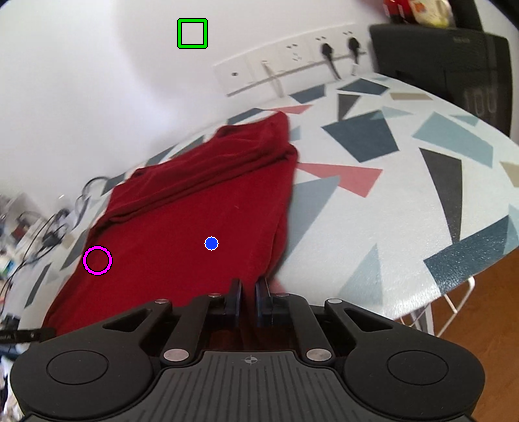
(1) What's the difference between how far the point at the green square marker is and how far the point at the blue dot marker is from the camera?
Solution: Approximately 9.4 in
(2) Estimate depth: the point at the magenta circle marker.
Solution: Approximately 12.4 in
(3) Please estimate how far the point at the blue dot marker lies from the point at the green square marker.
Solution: Approximately 22.8 in
